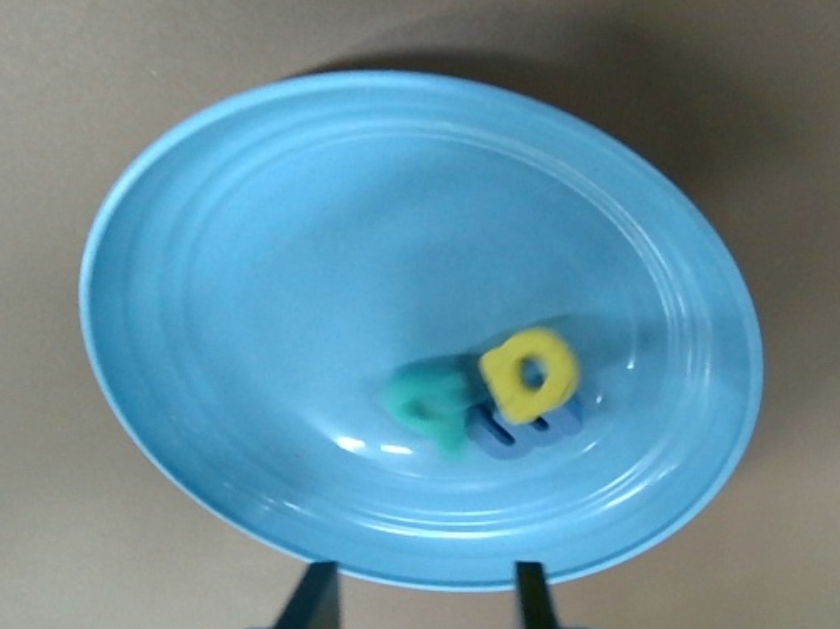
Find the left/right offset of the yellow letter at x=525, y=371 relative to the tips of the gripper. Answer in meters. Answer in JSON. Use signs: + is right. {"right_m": 0.028}
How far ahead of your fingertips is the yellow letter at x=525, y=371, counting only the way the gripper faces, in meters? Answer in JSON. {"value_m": 0.038}
